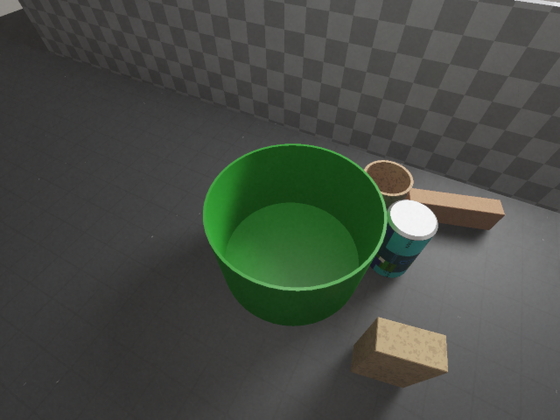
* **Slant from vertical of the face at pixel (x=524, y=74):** 0°
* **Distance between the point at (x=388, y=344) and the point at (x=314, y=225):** 261mm
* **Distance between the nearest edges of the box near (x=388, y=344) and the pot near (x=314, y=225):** 46mm
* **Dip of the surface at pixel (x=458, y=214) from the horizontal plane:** 90°
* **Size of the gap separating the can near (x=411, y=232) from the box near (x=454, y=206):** 66mm
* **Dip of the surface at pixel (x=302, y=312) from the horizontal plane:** 89°
